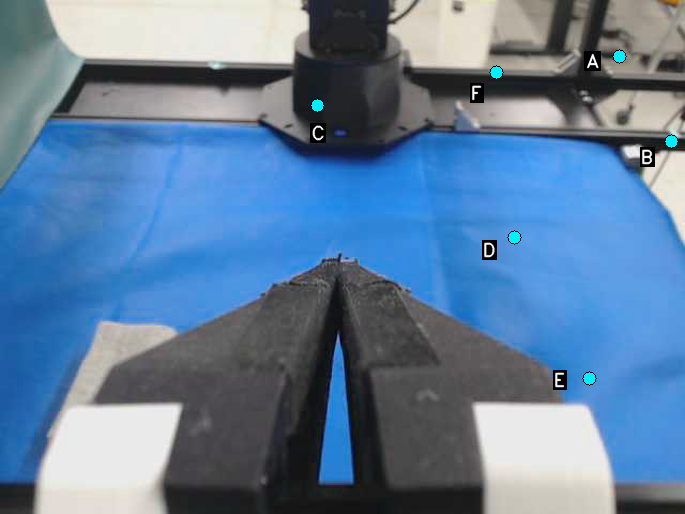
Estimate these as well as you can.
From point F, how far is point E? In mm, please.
About 922 millimeters
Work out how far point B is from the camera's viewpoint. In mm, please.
About 804 millimeters
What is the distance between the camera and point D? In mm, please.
About 652 millimeters
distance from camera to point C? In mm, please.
About 789 millimeters
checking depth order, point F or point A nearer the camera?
Point F
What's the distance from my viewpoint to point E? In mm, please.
About 102 millimeters
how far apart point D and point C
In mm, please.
About 282 millimeters
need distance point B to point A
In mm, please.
About 1483 millimeters
